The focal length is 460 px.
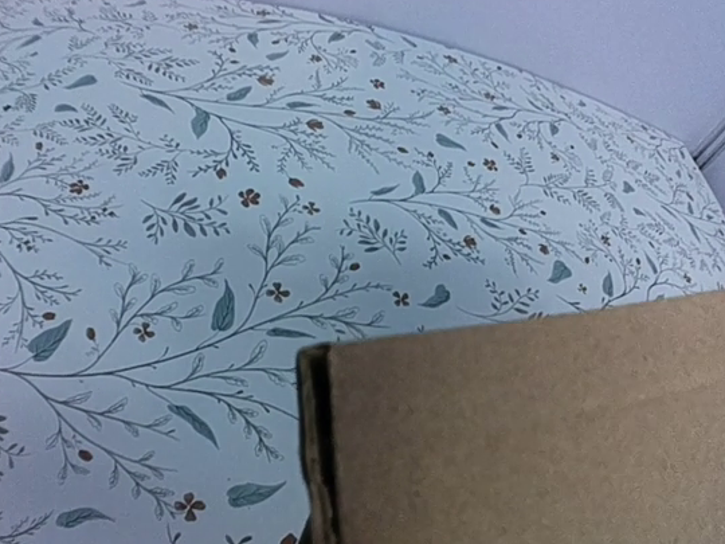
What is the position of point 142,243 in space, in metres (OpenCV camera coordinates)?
(-0.143, -0.019, 0.275)

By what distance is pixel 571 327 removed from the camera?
0.06m

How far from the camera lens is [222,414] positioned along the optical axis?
0.23m

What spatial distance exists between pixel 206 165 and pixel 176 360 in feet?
0.51

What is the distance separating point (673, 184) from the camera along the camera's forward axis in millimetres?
556

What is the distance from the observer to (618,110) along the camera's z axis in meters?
0.63

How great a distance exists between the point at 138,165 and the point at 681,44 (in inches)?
28.74

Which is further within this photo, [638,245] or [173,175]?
[638,245]

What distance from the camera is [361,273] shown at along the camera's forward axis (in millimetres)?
313

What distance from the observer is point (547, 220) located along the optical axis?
16.01 inches

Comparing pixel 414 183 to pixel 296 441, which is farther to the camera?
pixel 414 183

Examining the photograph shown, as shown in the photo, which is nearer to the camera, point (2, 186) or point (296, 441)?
point (296, 441)

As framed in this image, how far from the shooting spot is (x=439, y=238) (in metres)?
0.35

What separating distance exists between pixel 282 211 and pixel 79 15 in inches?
14.43

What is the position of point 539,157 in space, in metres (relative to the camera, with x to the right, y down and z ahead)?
(0.192, -0.124, 0.462)

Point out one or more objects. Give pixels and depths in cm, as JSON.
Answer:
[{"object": "brown panel", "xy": [557, 456], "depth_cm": 5.0}]

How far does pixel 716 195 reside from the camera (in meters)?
0.66

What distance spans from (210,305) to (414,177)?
204 mm
